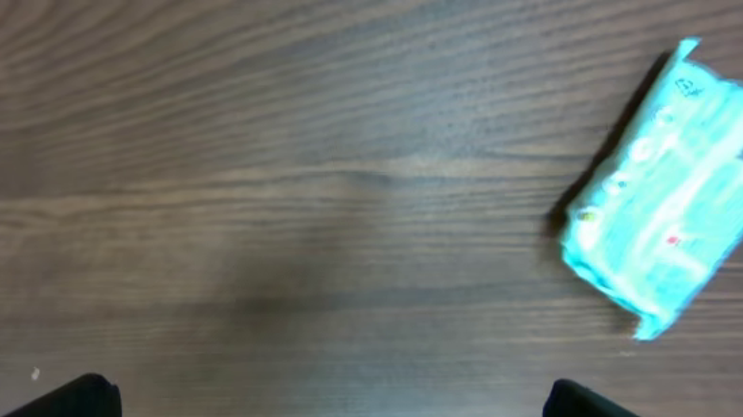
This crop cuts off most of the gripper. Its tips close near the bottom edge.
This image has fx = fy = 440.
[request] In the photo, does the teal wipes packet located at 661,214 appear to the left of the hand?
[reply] No
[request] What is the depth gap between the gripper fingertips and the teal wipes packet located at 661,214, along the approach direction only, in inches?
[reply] Approx. 4.7 in
